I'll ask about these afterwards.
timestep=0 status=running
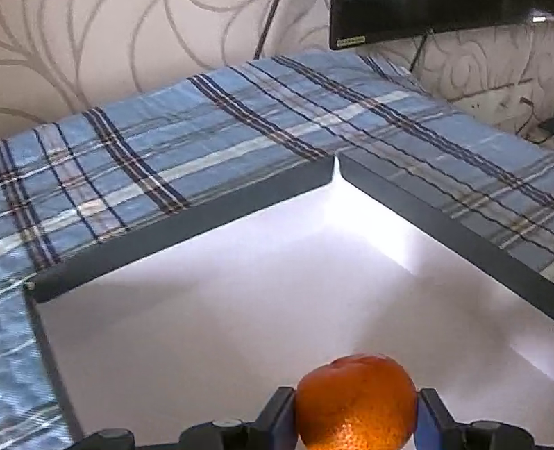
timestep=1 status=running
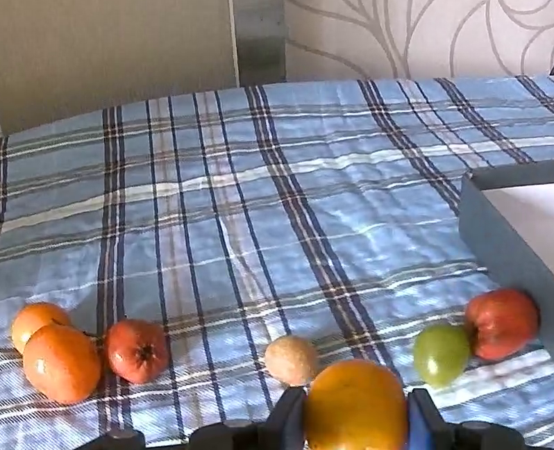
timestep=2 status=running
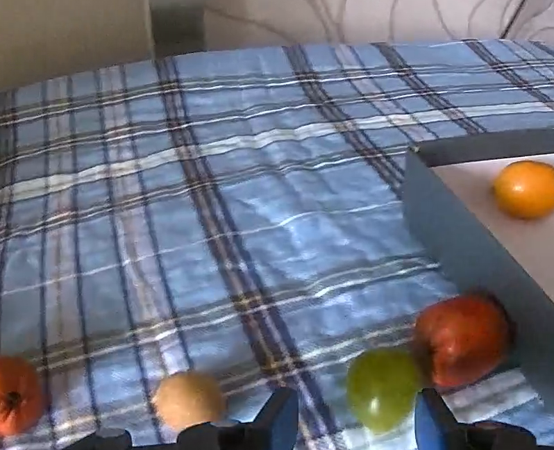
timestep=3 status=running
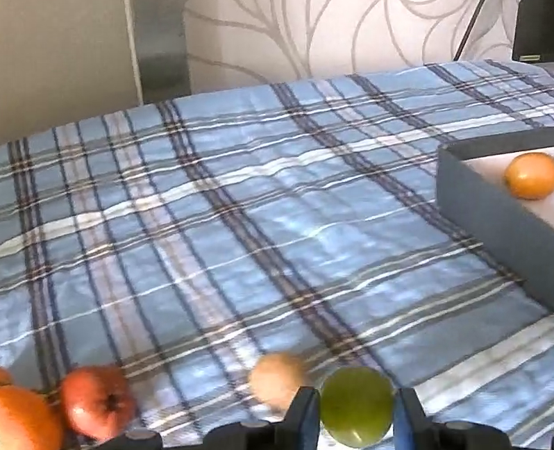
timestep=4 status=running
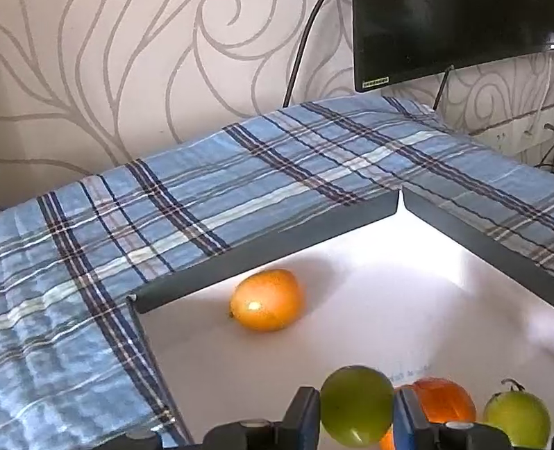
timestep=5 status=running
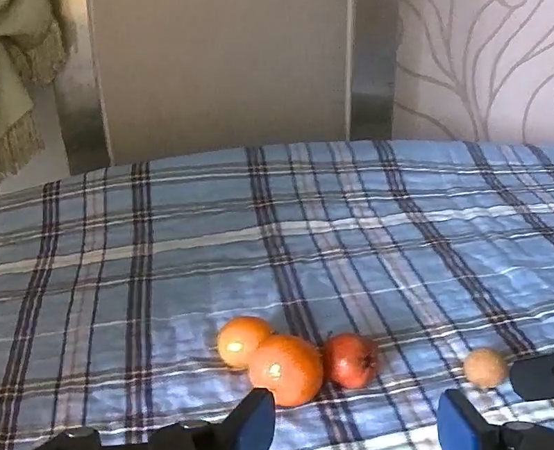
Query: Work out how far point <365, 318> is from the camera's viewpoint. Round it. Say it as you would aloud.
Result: Thirty-three centimetres.
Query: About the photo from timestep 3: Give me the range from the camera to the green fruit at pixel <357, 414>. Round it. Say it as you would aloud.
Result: Fifteen centimetres.
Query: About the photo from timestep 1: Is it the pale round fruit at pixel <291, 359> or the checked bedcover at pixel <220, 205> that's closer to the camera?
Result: The pale round fruit.
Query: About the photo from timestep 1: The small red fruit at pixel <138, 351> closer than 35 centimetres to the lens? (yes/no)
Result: Yes.
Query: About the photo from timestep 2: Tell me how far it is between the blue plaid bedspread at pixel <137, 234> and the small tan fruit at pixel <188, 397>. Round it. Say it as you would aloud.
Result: Twelve centimetres.
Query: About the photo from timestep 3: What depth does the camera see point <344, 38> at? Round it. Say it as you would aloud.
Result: Sixty-four centimetres.
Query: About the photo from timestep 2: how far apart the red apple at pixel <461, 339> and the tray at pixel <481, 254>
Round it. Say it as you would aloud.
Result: Four centimetres.
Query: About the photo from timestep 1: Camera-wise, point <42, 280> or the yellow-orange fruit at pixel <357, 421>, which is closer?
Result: The yellow-orange fruit at pixel <357, 421>.
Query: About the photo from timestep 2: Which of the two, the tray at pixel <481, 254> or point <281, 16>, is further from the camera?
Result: Point <281, 16>.
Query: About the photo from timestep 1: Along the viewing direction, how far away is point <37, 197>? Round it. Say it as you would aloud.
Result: Thirty-nine centimetres.
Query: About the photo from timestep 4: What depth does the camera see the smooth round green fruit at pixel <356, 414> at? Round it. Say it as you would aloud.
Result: Fifteen centimetres.
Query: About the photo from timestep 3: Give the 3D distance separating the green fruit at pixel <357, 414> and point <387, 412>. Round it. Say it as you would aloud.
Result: One centimetre.
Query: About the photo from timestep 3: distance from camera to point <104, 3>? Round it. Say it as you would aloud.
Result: Forty-six centimetres.
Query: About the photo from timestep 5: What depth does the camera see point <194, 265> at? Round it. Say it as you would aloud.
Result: Thirty-nine centimetres.
